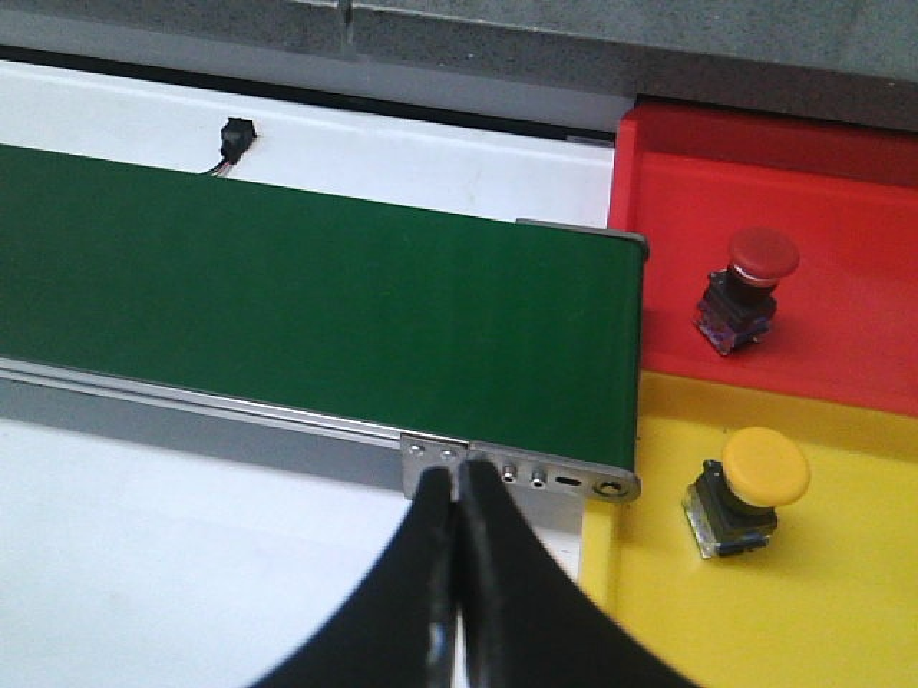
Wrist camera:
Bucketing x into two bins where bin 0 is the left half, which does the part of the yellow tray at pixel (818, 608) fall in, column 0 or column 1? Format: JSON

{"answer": "column 1"}

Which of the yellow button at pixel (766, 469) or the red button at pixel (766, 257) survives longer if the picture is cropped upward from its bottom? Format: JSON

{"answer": "the red button"}

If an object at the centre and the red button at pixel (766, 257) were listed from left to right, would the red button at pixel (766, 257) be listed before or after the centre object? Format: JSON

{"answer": "after"}

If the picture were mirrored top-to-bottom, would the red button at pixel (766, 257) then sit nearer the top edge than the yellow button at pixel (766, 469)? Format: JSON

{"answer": "no"}

